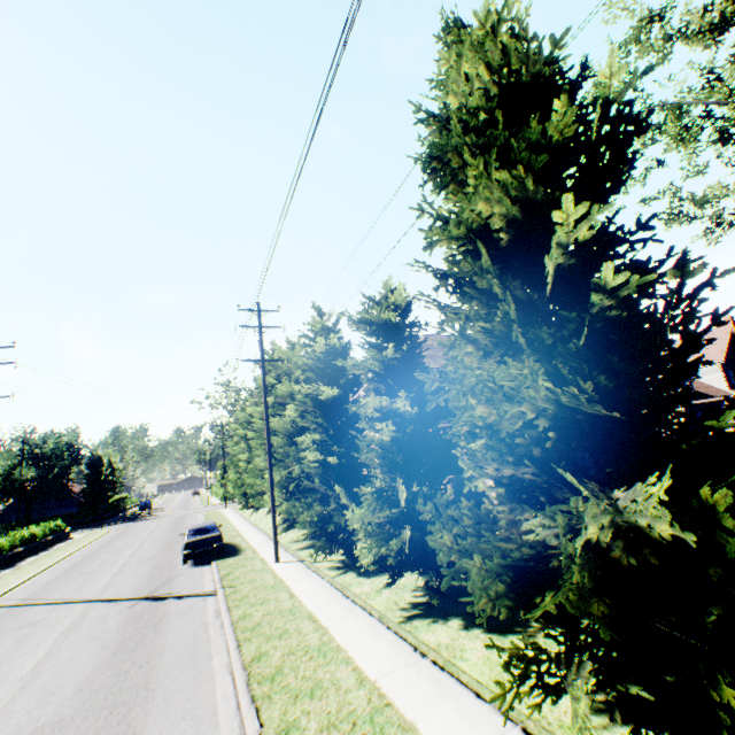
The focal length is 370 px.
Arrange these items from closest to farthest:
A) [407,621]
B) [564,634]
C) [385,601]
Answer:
[564,634] → [407,621] → [385,601]

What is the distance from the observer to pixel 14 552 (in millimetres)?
25859

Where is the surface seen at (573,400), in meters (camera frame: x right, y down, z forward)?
(2.57, 0.41, 4.58)

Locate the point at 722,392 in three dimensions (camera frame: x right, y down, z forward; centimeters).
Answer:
(3660, 254, 3784)

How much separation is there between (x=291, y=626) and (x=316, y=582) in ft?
10.4

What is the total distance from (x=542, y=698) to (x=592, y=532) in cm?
274

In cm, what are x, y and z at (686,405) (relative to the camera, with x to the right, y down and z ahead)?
(471, 57, 543)

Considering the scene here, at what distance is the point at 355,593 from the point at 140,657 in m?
5.56

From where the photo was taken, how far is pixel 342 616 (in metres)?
9.33

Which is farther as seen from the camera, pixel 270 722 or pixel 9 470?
pixel 9 470

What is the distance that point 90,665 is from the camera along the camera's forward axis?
8.77m

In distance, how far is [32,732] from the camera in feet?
21.4

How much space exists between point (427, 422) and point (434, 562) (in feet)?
11.5

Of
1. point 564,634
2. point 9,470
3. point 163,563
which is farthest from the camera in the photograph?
point 9,470

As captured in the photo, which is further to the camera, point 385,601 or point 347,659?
point 385,601

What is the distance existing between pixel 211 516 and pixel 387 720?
125 ft

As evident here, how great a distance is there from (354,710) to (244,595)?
297 inches

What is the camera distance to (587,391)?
4.67m

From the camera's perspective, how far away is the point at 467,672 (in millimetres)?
6500

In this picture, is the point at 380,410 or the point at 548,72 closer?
the point at 548,72

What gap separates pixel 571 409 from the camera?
4.96 meters

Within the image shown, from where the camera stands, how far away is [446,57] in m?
6.34

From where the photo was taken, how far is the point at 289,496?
19.4 meters
